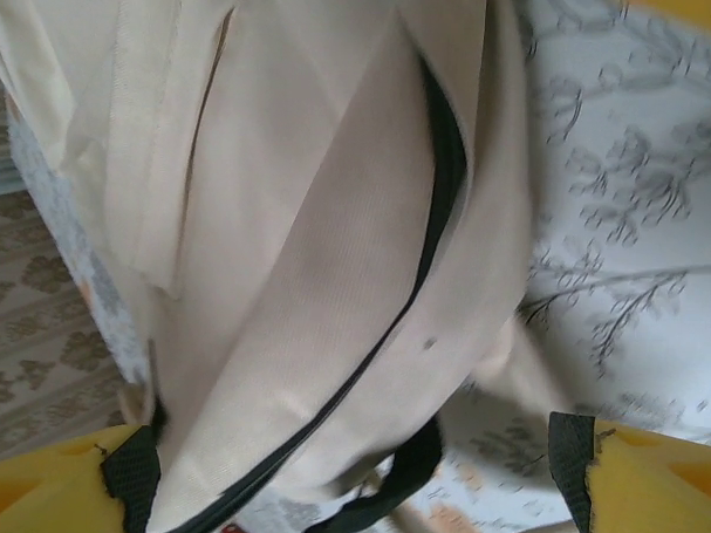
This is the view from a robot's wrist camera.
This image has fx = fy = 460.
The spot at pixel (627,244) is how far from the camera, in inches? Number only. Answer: 5.0
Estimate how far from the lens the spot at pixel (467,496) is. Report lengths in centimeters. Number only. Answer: 21.3
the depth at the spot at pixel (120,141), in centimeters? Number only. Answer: 22.5
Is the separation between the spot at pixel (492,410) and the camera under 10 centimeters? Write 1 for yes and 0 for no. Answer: 0
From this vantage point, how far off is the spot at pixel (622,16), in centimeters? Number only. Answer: 11.1
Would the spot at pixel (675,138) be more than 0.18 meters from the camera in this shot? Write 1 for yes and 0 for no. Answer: 0
